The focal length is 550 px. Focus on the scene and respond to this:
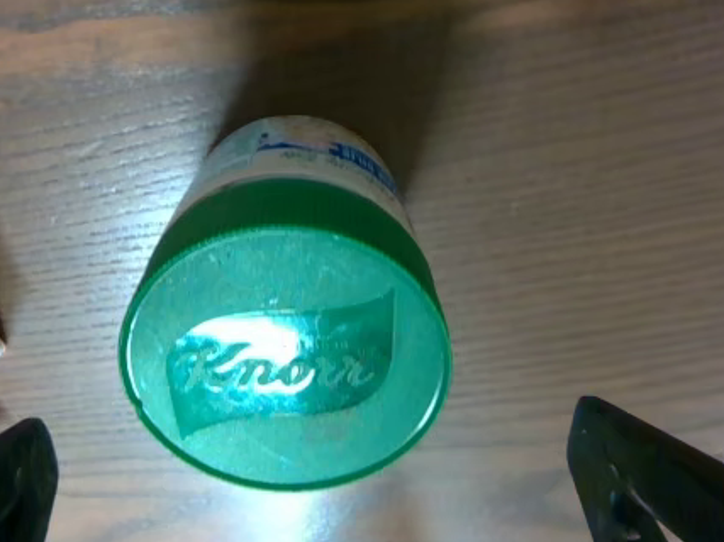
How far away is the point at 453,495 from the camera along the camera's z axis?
0.251m

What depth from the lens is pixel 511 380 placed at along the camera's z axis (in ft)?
0.727

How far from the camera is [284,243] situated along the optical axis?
0.096 meters

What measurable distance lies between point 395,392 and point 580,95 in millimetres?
114

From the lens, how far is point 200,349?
3.98 inches

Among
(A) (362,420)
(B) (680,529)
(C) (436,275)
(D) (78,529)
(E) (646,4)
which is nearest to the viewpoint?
(B) (680,529)

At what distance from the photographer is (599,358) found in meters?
0.219

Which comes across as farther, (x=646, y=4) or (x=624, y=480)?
(x=646, y=4)

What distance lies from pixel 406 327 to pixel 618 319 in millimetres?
137

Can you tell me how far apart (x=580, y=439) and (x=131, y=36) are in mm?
151

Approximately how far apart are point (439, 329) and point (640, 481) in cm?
3.8

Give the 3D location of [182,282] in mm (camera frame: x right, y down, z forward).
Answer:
(-32, 2, 96)

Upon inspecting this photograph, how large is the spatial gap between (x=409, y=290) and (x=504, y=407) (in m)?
0.144

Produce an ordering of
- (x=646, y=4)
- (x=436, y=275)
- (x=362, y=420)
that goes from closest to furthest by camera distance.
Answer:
(x=362, y=420) → (x=646, y=4) → (x=436, y=275)

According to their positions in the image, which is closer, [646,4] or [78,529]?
[646,4]

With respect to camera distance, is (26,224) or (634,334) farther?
(634,334)

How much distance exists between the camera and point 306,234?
9.5cm

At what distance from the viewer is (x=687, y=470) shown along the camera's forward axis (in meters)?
0.073

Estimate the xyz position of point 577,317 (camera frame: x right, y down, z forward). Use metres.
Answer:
(0.077, 0.017, 0.209)

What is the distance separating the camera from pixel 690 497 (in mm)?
72

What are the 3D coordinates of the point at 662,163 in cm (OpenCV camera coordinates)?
(9.3, -3.4, 18.3)

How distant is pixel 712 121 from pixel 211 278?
0.534ft

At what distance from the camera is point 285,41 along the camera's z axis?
156mm
